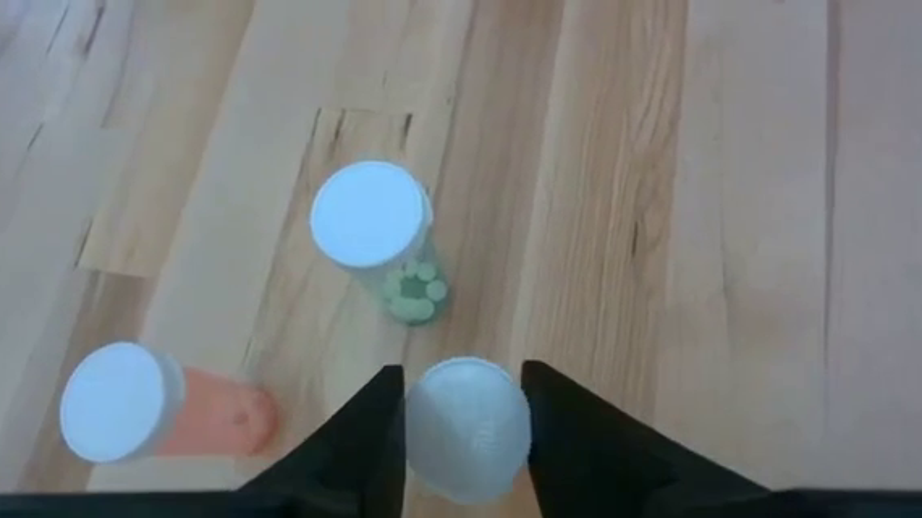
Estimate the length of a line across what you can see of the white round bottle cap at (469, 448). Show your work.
Actual span ≈ 2.8 cm
Edge pixels: (469, 356), (469, 504)
Span in the image = 504 - 356 = 148 px
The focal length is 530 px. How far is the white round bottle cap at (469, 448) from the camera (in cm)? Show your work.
Depth = focal length · actual span / span in the image = 530 · 2.8 / 148 = 10.0 cm
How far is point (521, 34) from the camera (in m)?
0.198
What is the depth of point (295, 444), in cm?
16.8
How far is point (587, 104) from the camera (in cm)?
18.4
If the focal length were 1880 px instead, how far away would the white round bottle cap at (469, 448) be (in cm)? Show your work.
Depth = focal length · actual span / span in the image = 1880 · 2.8 / 148 = 35.6 cm
